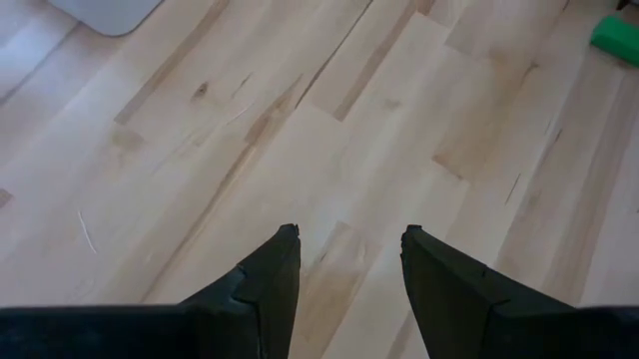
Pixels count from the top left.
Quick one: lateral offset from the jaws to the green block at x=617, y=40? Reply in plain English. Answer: About 29.3 cm right, I think.
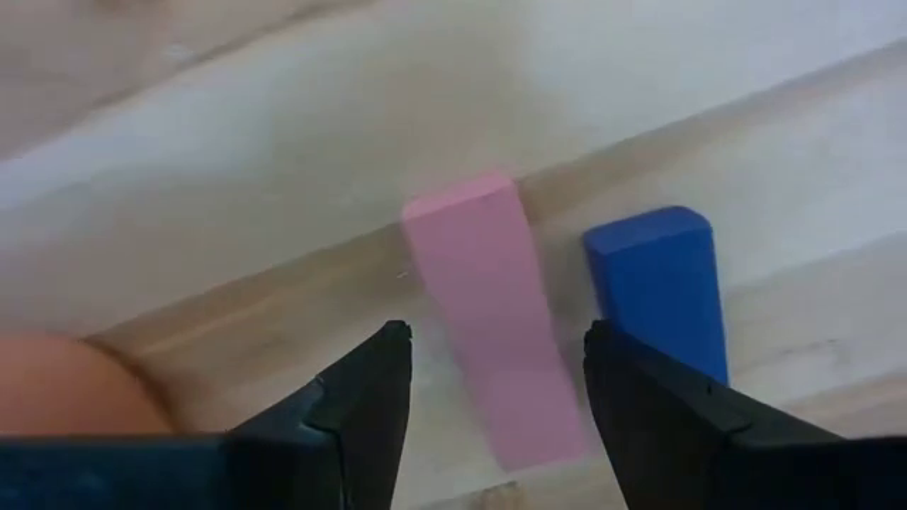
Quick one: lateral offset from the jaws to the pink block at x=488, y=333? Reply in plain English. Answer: About 0.3 cm left, I think.
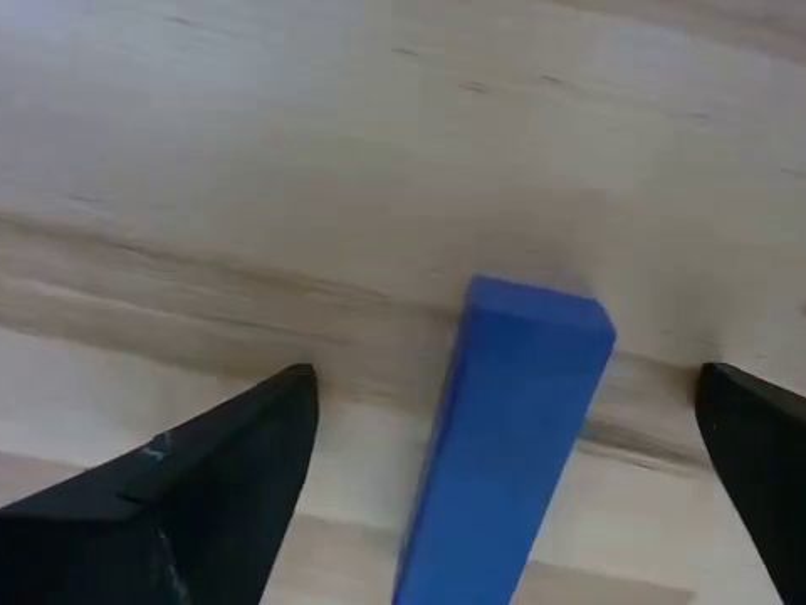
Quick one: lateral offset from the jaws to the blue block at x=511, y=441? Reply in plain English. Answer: About 0.3 cm left, I think.
